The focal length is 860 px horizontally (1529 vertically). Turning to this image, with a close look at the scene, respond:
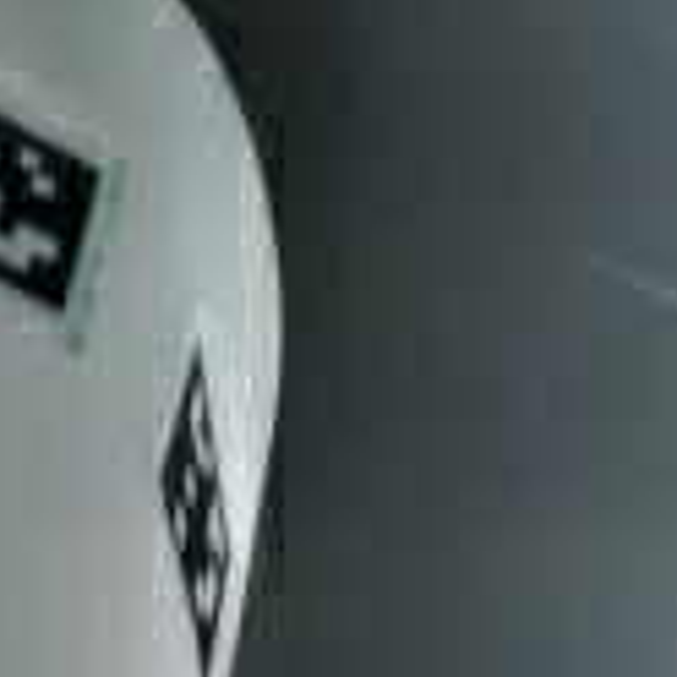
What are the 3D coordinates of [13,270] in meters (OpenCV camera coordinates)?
(-0.039, -0.005, 0.101)

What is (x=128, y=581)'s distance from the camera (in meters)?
0.10

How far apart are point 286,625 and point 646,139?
0.09m

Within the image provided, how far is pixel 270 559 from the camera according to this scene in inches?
6.85

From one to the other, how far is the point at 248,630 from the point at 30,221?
0.09m

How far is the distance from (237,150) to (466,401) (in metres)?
0.05

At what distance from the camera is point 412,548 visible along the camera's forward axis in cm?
17.5

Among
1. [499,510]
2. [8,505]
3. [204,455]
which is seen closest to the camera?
[8,505]

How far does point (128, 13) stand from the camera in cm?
13.6

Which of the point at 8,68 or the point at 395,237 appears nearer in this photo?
the point at 8,68

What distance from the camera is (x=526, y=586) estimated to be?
17.8cm

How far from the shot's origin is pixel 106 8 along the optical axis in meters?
0.13

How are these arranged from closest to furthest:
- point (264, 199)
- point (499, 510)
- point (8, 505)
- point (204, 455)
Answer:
point (8, 505) < point (204, 455) < point (264, 199) < point (499, 510)

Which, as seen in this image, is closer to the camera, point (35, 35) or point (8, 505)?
point (8, 505)

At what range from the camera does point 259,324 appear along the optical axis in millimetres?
144

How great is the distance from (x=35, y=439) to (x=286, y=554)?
87 millimetres

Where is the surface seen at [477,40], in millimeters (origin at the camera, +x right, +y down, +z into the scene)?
(24, -29, 152)

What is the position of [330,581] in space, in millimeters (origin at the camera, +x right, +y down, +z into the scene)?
(-2, 27, 176)

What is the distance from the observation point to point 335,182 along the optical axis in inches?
6.16

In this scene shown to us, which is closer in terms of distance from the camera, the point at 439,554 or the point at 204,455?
the point at 204,455

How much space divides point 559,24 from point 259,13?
0.05m

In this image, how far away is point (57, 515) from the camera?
0.296ft
